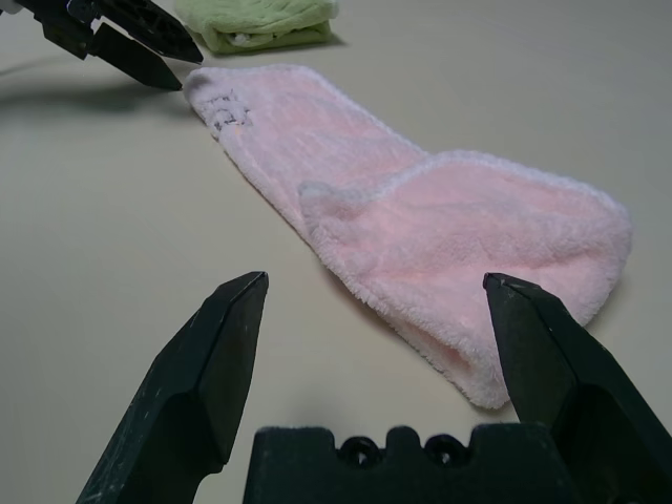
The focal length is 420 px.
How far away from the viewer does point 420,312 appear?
0.596 ft

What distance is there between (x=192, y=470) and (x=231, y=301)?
3.6 cm

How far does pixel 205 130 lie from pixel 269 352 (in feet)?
0.681

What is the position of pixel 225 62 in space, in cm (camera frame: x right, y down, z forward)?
(-11.3, -20.6, 44.0)

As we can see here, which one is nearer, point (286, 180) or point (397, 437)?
point (397, 437)

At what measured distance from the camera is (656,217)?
27.0 centimetres

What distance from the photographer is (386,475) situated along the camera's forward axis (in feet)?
0.185

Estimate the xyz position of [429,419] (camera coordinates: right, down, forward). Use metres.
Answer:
(0.040, 0.066, 0.164)

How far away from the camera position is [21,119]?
311 millimetres

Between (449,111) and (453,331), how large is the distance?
258 millimetres

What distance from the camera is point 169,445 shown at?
0.074 meters

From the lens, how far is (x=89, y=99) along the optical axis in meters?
0.345

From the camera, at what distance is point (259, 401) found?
165 millimetres

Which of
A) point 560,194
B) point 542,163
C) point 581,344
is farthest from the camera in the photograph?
point 542,163

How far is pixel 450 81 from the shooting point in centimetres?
42.2

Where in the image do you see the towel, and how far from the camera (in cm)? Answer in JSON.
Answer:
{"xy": [420, 221], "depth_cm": 22.1}

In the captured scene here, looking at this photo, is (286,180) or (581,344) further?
(286,180)

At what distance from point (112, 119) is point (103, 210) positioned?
120mm
